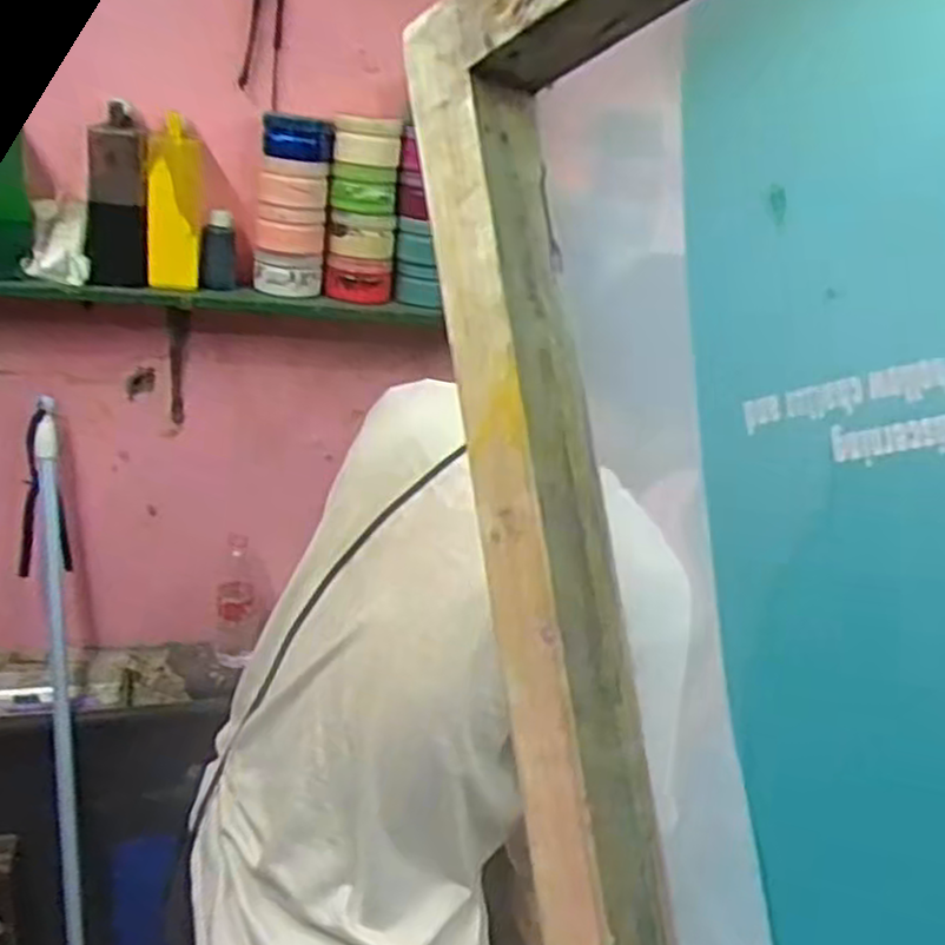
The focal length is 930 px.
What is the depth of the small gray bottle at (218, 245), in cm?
118.3
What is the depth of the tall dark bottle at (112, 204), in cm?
110.6
